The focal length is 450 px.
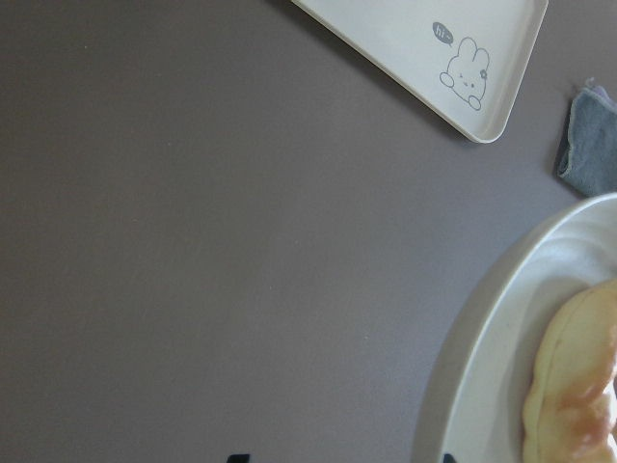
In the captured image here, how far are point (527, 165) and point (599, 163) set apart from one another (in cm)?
12.0

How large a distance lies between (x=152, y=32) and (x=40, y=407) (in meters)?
0.26

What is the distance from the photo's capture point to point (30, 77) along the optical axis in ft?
0.93

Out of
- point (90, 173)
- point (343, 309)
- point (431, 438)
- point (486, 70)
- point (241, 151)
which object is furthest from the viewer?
point (486, 70)

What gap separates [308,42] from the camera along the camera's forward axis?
0.37 metres

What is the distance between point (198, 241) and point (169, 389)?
10.8 cm

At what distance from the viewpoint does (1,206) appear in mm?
276

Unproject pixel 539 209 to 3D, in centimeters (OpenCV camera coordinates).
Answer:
(25.8, -2.7, 50.2)

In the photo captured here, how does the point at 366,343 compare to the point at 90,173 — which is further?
the point at 366,343

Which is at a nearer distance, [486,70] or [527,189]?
[486,70]

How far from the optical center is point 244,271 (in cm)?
34.8

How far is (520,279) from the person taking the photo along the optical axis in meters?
0.19

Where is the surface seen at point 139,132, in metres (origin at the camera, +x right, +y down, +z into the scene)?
(-0.118, -0.071, 0.312)

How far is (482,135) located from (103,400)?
0.41 metres

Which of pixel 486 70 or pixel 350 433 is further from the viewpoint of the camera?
pixel 486 70

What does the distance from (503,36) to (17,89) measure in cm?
44.7

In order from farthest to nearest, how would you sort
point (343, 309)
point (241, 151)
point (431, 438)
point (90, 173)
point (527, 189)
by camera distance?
point (527, 189)
point (343, 309)
point (241, 151)
point (90, 173)
point (431, 438)

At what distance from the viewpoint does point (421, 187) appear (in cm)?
42.6

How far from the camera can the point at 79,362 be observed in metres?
0.30

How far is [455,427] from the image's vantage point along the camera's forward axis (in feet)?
0.56

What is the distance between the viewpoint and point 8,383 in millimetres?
278

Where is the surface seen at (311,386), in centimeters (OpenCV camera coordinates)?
(0.2, 12.7, 37.5)

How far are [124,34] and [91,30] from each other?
0.02 m
